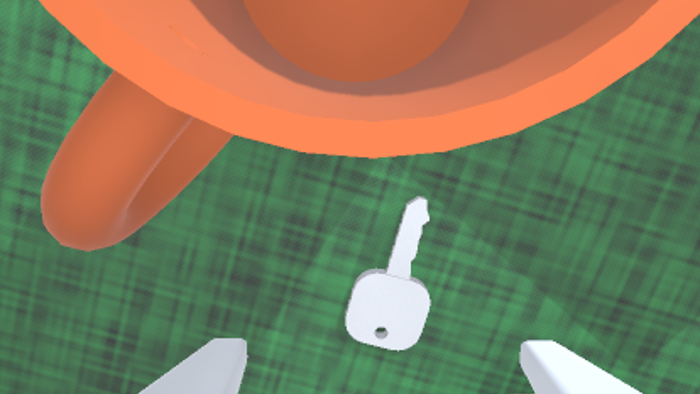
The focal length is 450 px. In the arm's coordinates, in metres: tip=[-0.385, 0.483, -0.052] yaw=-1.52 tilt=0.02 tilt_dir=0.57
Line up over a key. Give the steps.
Key: at (393, 291)
Where the gripper would land: (377, 298)
Error right in the picture: about 0.005 m
Error up in the picture: about 0.003 m
Picture right, in the arm's axes = (cos(yaw), sin(yaw)) = (cos(-1.52), sin(-1.52)) = (0.051, -0.999)
Picture up, in the arm's axes = (-sin(yaw), cos(yaw)) = (0.999, 0.051)
Move = error right * picture right + error up * picture up = 0.005 * (0.051, -0.999) + 0.003 * (0.999, 0.051) = (0.003, -0.005) m
New position = tip + move = (-0.385, 0.483) + (0.003, -0.005) = (-0.382, 0.478) m
Distance to move = sqrt(0.003^2 + (-0.005)^2) = 0.006 m
Lined up before the move (within 0.02 m)? 0.006 < 0.02, so yes
